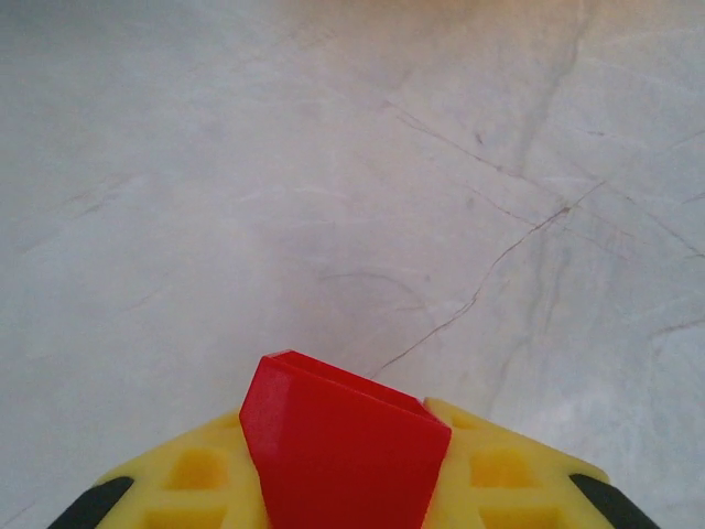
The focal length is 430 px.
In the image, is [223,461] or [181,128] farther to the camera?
[181,128]

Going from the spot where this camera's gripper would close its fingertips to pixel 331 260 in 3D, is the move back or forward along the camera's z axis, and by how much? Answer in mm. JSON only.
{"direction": "forward", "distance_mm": 24}

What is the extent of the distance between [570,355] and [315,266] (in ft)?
0.249

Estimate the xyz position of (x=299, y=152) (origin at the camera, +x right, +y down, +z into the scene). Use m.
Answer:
(-0.013, -0.030, 0.116)

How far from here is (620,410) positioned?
12.3cm

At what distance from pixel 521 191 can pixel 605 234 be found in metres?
0.027

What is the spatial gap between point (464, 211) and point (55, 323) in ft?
0.372

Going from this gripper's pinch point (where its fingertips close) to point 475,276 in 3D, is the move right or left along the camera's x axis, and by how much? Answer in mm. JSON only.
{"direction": "right", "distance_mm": 35}

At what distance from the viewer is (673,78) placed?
0.123 metres

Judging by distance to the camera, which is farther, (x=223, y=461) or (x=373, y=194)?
(x=373, y=194)

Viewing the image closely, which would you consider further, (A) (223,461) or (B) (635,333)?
(B) (635,333)

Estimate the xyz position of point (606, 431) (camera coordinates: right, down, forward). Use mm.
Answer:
(74, 47, 122)

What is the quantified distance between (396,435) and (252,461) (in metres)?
0.023

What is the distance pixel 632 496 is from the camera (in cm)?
12.3

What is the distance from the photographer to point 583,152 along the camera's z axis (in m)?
0.121

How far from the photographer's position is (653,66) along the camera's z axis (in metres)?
0.122

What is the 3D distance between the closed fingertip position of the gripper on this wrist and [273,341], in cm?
3.4

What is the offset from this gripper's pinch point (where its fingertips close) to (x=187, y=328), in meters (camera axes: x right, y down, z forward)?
(-0.043, -0.018, 0.022)

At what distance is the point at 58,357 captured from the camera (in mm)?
113

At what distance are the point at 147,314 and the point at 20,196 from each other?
4.5 centimetres

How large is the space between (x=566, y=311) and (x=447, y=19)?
0.288 feet

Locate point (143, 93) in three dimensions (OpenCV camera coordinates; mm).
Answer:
(-54, -46, 113)

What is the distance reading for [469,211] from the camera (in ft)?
0.391

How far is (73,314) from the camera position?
4.45 inches

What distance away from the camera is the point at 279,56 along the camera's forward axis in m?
0.116
